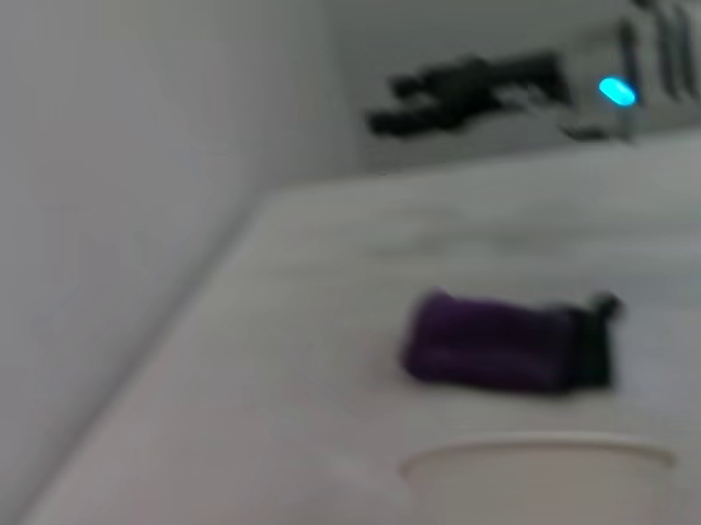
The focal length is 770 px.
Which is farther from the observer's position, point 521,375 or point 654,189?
point 654,189

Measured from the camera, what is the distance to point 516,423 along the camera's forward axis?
1.550 feet

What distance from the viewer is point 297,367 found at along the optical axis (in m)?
0.59

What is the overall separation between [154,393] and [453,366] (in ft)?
0.79

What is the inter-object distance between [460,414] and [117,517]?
22.3 cm

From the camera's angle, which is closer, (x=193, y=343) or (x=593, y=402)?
(x=593, y=402)

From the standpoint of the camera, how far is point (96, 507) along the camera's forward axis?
0.50 m

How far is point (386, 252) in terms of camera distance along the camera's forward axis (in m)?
0.72

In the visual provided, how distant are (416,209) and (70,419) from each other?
1.297 ft

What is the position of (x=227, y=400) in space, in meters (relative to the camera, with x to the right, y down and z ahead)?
(-0.090, 0.102, 0.570)

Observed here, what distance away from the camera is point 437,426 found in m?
0.49

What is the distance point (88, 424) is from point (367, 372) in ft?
0.70

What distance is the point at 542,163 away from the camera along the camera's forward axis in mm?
830

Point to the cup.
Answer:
(538, 495)

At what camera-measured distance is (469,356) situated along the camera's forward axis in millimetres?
507

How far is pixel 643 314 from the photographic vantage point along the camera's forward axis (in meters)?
0.55

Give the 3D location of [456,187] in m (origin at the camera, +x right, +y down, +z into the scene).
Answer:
(0.113, -0.079, 0.823)

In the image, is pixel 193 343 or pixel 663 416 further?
pixel 193 343
